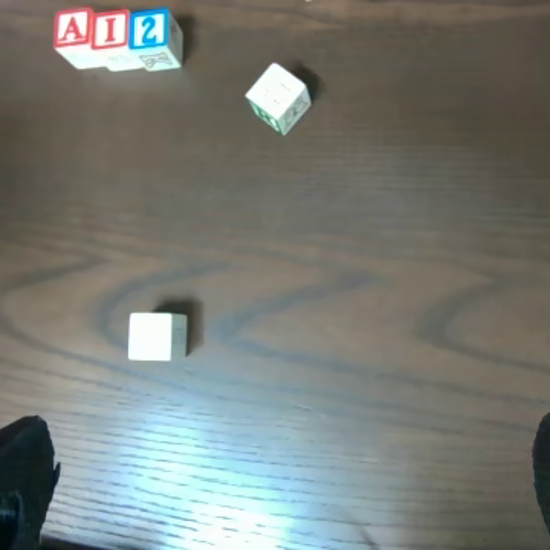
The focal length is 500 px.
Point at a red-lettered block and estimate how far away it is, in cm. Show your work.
Location: (74, 22)
Endpoints: (54, 46), (94, 35)
Span in the image = sqrt((94 - 54)**2 + (46 - 35)**2) = 41 px
Actual span ~ 3.1 cm
Distance from the camera = focal length * actual span / span in the image = 500 * 3.1 / 41 = 37.8 cm
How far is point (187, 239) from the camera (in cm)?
35.6
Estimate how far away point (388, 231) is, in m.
0.332
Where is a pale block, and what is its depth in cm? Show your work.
Location: (156, 329)
Endpoints: (129, 335), (187, 338)
Span in the image = sqrt((187 - 129)**2 + (338 - 335)**2) = 58 px
Actual span ~ 3.8 cm
Distance from the camera = focal length * actual span / span in the image = 500 * 3.8 / 58 = 32.8 cm
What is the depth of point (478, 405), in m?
0.309
